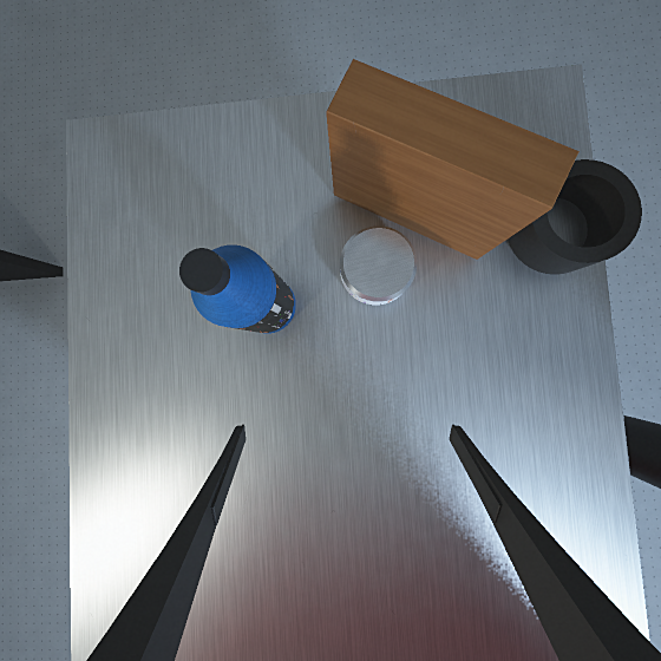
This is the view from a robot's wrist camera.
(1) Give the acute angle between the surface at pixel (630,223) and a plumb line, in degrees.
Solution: ~89 deg
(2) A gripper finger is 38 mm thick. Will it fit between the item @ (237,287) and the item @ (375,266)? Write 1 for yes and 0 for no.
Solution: 1
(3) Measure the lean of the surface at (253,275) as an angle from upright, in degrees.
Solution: ~33 deg
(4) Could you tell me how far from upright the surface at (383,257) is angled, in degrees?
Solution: ~90 deg
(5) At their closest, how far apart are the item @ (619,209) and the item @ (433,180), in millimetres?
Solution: ~14 mm
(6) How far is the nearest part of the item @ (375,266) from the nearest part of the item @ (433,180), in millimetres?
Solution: ~20 mm
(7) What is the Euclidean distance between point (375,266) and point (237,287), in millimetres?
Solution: ~162 mm
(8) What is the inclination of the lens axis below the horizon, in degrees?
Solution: ~85 deg
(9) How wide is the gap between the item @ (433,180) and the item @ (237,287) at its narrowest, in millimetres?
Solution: ~123 mm
